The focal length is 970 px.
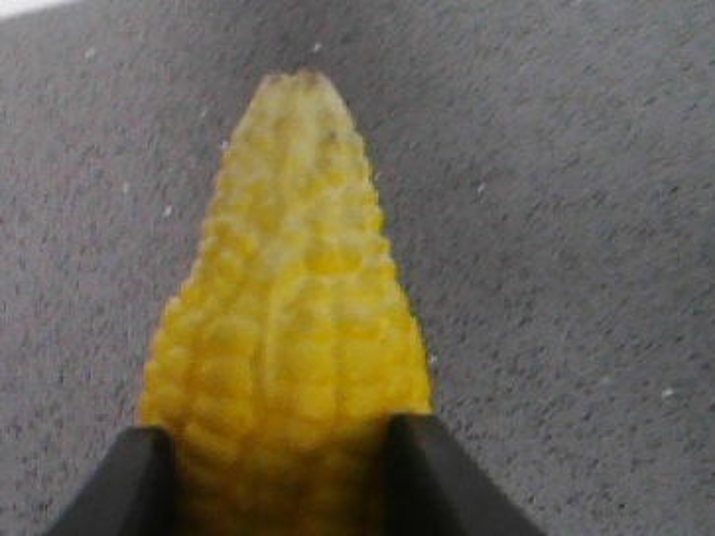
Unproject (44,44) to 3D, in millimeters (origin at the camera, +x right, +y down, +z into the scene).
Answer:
(-163, -116, 491)

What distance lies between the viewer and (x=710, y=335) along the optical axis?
0.41 metres

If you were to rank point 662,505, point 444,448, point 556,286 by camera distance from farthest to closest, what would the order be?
point 556,286 → point 662,505 → point 444,448

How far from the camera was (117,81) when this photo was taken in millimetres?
478

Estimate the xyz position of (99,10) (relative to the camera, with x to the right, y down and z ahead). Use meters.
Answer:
(-0.135, -0.134, 0.494)

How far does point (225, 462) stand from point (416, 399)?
0.084 ft

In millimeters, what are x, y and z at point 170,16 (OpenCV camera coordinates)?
(-96, -129, 489)

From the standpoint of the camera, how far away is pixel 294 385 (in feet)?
0.36

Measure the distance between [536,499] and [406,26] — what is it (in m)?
0.23

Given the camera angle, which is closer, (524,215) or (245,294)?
(245,294)

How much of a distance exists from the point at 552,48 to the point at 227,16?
0.16m

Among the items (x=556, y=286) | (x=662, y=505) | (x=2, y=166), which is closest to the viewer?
(x=662, y=505)

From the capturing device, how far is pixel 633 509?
0.38 meters

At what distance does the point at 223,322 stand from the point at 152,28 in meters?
0.41

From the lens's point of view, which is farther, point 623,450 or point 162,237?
point 162,237

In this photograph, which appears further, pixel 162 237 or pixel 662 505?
pixel 162 237

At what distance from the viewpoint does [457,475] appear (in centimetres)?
10.2

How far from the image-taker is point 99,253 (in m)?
0.45

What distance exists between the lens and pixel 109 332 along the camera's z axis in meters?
0.43

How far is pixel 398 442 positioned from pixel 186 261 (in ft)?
1.11

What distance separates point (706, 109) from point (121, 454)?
39.1 cm

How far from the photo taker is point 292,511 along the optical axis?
0.11m

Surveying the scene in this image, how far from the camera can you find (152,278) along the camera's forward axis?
43.7 cm
